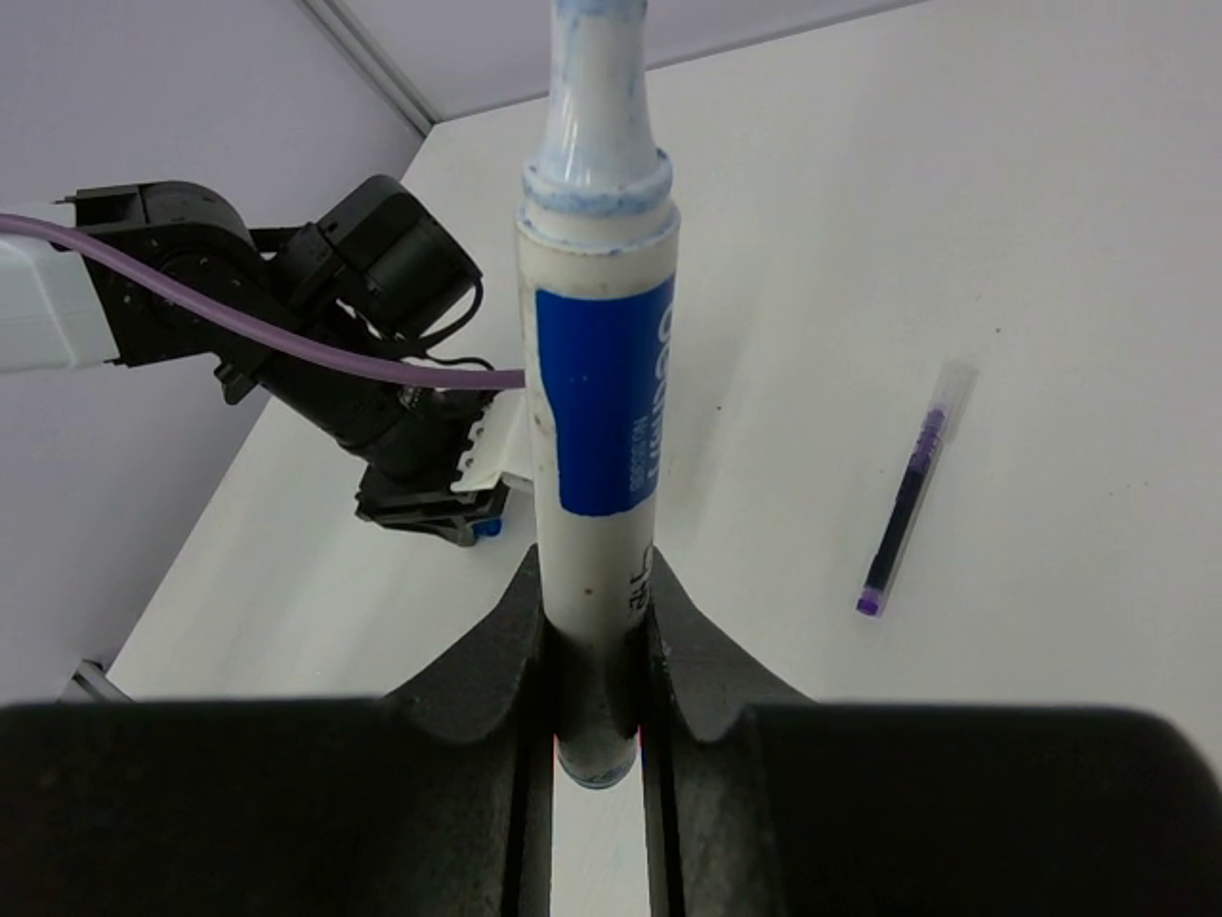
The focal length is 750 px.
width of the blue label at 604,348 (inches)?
Something like 0.4 in.
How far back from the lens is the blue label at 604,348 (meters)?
About 0.067 m.
